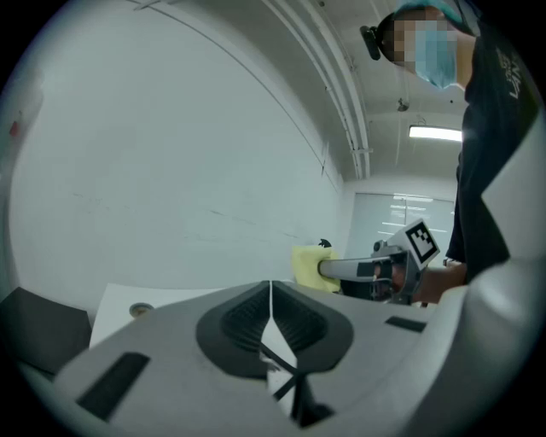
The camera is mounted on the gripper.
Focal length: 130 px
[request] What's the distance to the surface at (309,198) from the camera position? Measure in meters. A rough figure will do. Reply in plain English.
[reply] Close to 1.5 m.
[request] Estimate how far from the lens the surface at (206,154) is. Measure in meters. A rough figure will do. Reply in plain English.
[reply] Close to 0.6 m.
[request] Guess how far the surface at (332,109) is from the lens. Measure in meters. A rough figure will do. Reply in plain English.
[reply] The camera is 1.8 m from the surface at (332,109).
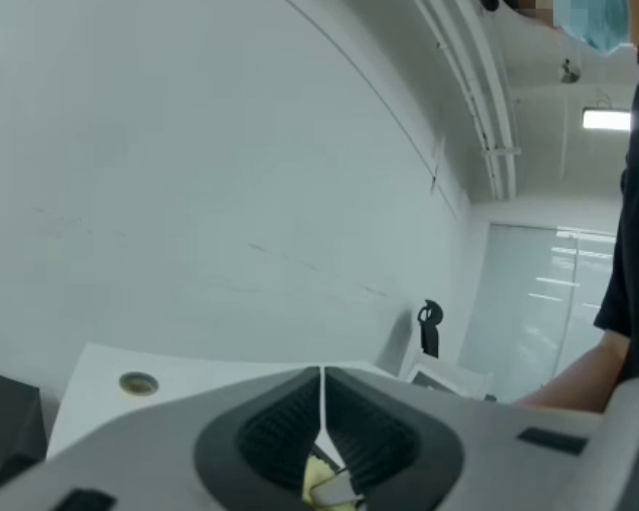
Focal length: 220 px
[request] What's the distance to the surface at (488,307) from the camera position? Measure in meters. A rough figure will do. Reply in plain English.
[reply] Close to 2.1 m.
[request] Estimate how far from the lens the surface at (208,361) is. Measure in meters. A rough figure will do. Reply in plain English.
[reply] Close to 0.4 m.
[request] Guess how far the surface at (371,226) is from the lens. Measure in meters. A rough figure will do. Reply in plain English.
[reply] The camera is 1.2 m from the surface at (371,226).
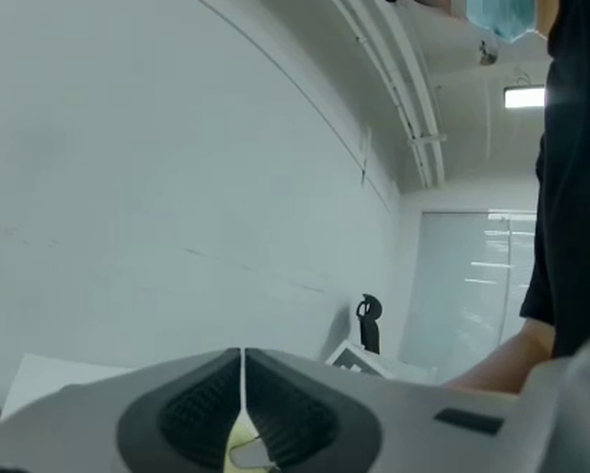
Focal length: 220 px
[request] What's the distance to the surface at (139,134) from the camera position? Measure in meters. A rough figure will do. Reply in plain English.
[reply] Close to 0.5 m.
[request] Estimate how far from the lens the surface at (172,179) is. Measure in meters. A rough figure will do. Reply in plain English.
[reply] Close to 0.6 m.
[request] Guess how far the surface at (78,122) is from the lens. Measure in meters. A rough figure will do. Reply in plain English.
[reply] The camera is 0.4 m from the surface at (78,122).
